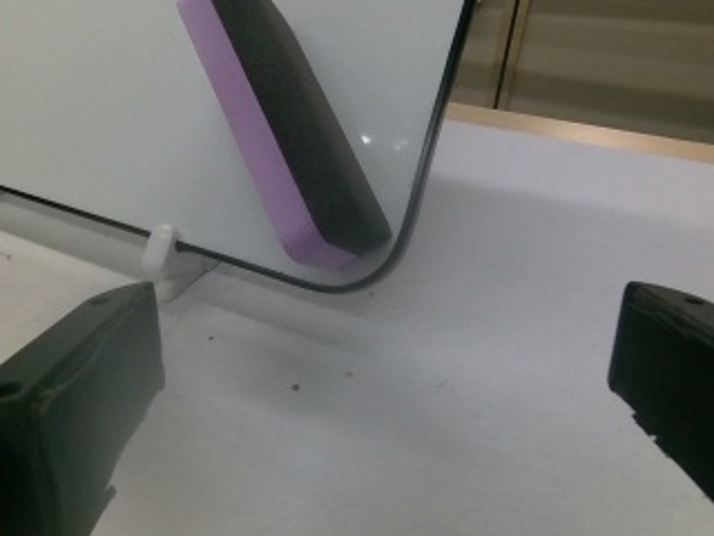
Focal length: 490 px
which one is more distant pixel (137, 280) or pixel (275, 92)
Format: JSON -> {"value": "pixel (137, 280)"}
I need the actual distance from pixel (661, 490) to pixel (275, 92), not the on-screen one. In cm, please. Format: JSON -> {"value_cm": 18.1}
Estimate the distance from the camera to the eraser at (286, 144). In cm, please. Format: JSON -> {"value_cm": 15.1}
Check whether the distance from the camera to pixel (409, 103) exceeds 32 centimeters. Format: JSON -> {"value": false}
Work out how much farther pixel (117, 168) lies from the camera than pixel (661, 490) does. In cm, please. Format: JSON -> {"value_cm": 6.3}
What's the distance between pixel (288, 152) and the eraser at (286, 144), in cm? Format: JSON -> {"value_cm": 0.3}
